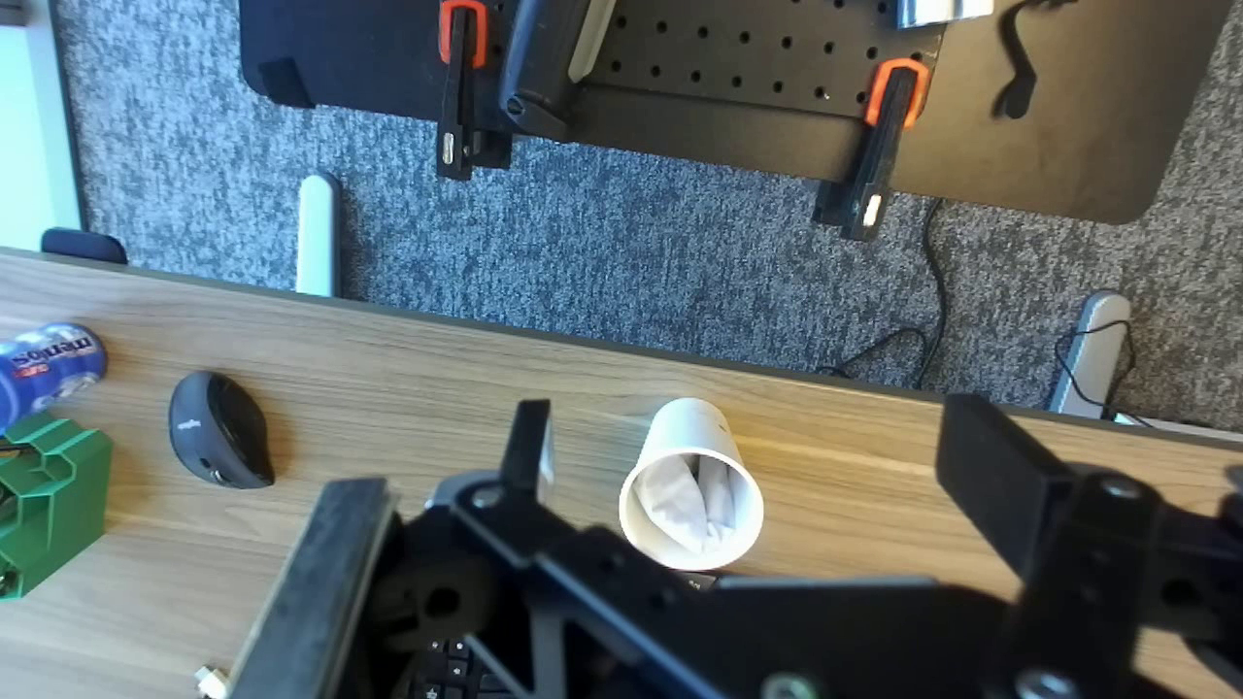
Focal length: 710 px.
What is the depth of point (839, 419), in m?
0.525
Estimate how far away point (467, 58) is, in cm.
44.7
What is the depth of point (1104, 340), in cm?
116.1
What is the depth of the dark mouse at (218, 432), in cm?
56.7
